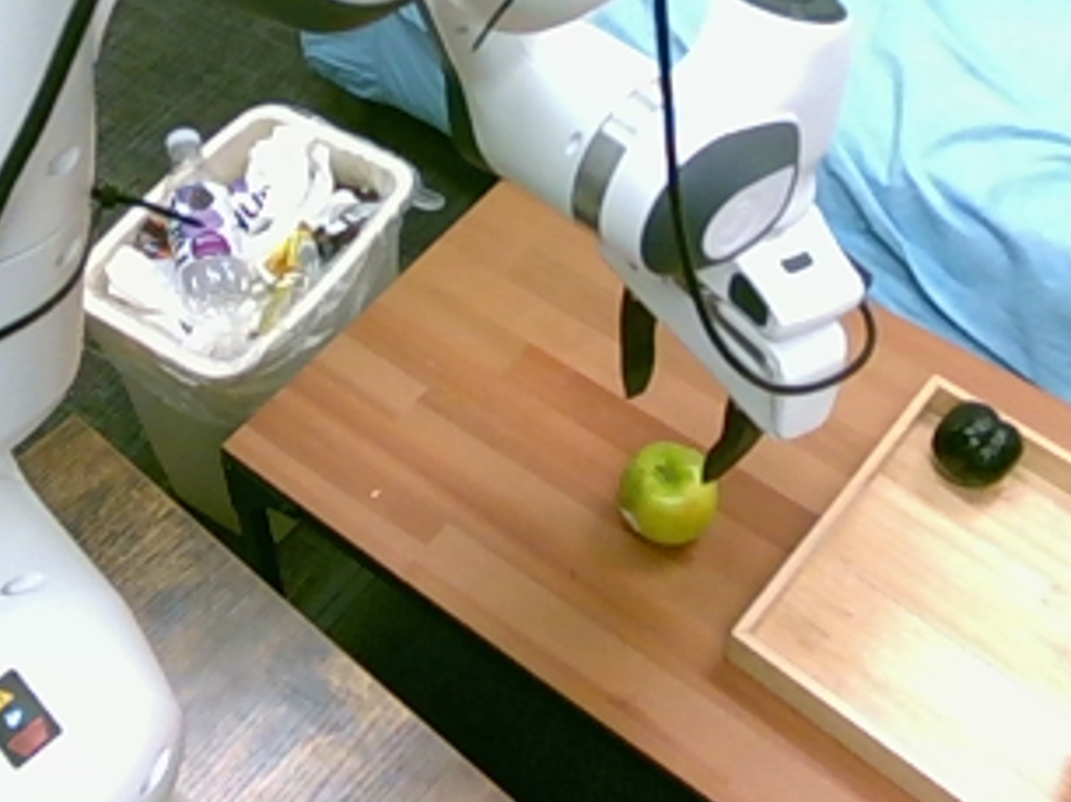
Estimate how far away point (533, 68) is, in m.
0.72
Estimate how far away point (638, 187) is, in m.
0.68
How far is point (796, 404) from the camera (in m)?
0.79
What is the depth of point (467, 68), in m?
0.71
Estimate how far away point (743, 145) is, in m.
0.68
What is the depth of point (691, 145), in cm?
67.5
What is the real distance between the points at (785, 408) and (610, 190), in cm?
19.6
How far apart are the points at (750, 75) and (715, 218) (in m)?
0.07
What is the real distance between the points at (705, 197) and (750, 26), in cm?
9.6
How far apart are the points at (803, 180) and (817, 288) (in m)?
0.06
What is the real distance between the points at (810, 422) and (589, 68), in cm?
25.9
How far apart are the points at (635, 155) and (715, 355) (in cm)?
21.3
